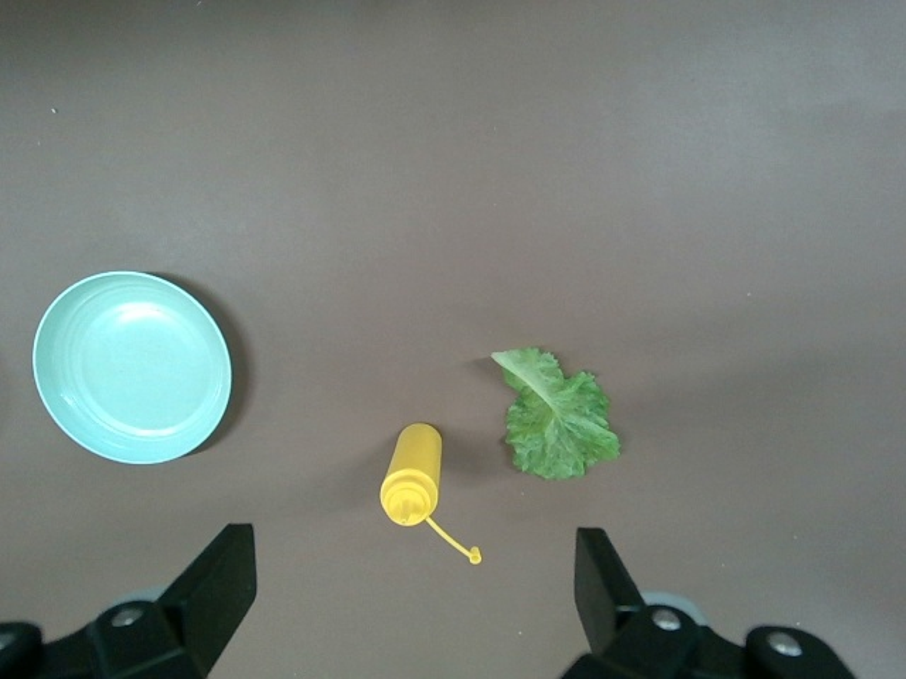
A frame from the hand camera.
<question>Width of the mint-green plate please. In cm, please.</question>
<answer>Approximately 19.7 cm.</answer>
<question>Next: the yellow squeeze bottle or the green lettuce leaf, which is closer to the camera?</question>
<answer>The yellow squeeze bottle.</answer>
<question>What's the distance to the mint-green plate from the camera position (cm)?</question>
<answer>Approximately 56.5 cm.</answer>
